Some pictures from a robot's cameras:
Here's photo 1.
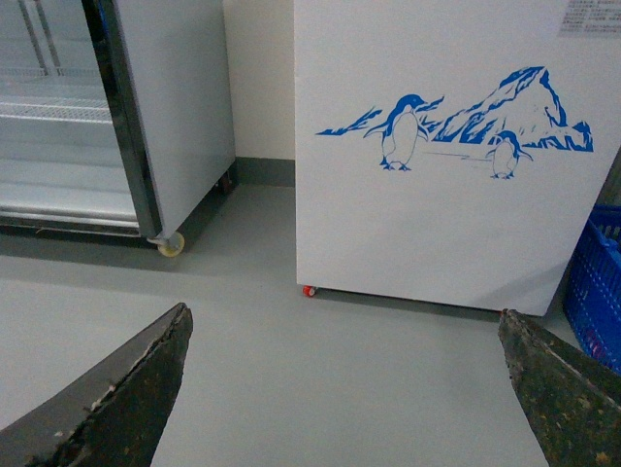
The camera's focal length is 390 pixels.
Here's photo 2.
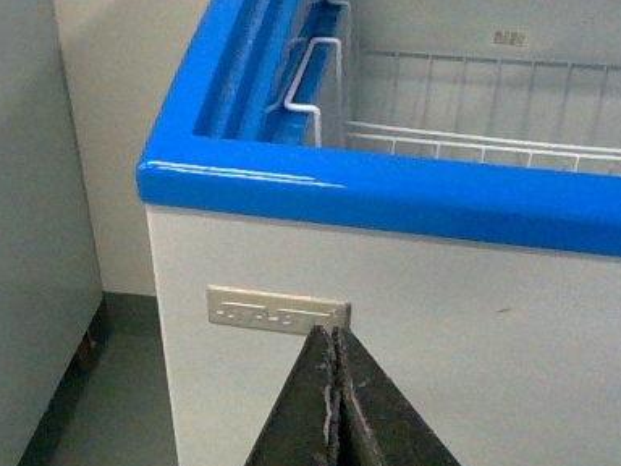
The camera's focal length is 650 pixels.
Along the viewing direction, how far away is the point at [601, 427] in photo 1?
69 millimetres.
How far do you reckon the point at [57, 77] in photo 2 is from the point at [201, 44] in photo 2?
612 millimetres.
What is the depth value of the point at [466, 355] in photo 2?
318 millimetres.
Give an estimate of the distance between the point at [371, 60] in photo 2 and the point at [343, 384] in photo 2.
747 millimetres.
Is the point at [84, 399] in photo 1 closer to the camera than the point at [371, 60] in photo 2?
Yes.
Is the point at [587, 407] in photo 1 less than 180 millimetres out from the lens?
Yes.
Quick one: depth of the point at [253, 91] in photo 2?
362 millimetres.
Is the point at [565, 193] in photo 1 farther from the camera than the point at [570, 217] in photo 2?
Yes.
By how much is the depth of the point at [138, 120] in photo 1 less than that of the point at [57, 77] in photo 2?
141 millimetres.
